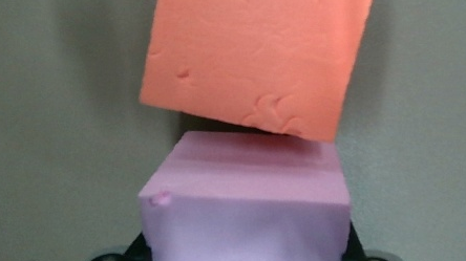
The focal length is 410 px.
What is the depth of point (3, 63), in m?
0.184
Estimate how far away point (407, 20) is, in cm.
17.8
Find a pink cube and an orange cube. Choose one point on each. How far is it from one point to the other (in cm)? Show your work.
Pink cube: pixel (245, 251), depth: about 12.1 cm
Orange cube: pixel (260, 24), depth: about 11.9 cm
Gap across the image: about 6.8 cm
Depth gap = 12.1 - 11.9 = 0.2 cm
Distance = sqrt(gap across the image^2 + depth gap^2) = sqrt(6.8^2 + 0.2^2) = 6.8 cm
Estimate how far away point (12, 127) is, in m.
0.190
